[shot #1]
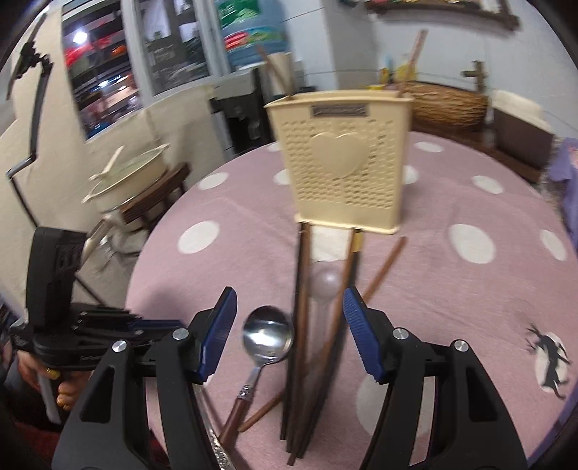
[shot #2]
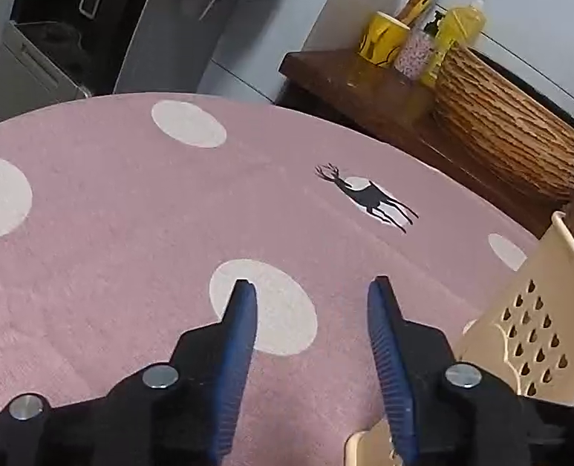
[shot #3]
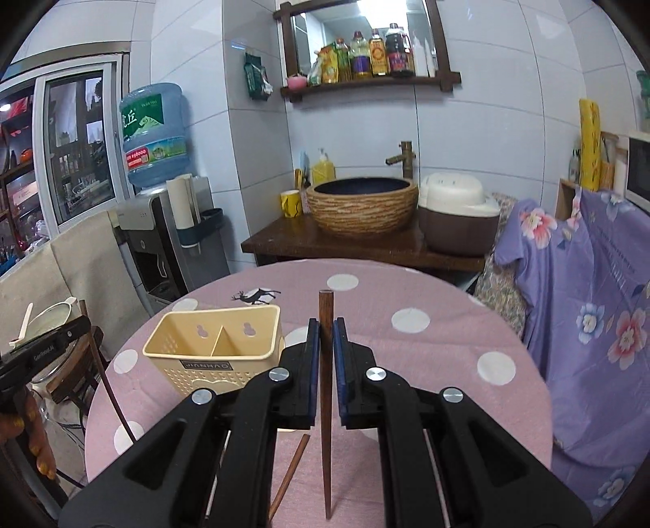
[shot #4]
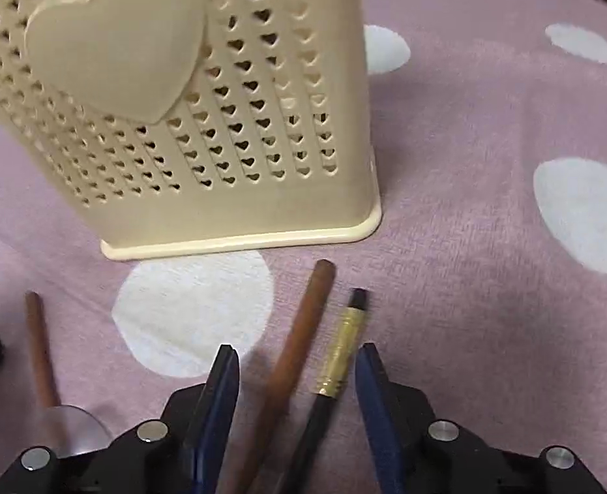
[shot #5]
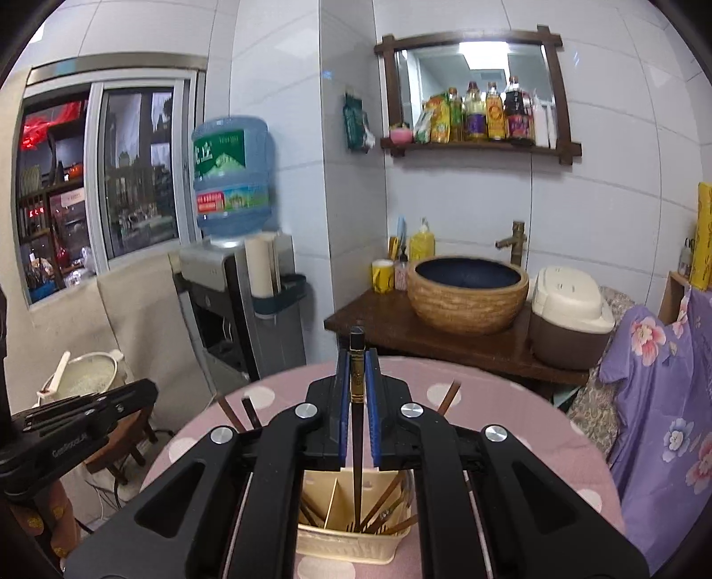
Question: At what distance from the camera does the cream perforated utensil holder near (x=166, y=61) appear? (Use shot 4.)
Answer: 9.6 centimetres

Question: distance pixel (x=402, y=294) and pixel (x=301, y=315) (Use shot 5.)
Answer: 38.4 centimetres

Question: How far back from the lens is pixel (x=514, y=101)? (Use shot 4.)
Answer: 19.7 centimetres

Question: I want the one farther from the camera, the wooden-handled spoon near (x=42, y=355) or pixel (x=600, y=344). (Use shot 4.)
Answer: the wooden-handled spoon near (x=42, y=355)

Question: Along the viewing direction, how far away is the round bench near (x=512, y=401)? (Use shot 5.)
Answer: 45.3 centimetres

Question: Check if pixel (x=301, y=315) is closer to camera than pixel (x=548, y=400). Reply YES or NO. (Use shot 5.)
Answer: NO

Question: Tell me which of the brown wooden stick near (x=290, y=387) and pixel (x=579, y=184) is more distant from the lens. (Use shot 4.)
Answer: pixel (x=579, y=184)

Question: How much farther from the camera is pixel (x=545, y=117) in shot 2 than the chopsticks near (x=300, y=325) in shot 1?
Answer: 40.7 centimetres

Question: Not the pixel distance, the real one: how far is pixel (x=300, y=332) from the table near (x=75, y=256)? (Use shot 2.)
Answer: 13.6 centimetres

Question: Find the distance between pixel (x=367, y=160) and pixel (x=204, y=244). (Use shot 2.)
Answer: 27.2 centimetres

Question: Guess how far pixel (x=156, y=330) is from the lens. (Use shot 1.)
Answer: 15.6 centimetres

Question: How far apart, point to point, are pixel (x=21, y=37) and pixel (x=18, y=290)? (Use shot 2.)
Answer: 70.0 centimetres

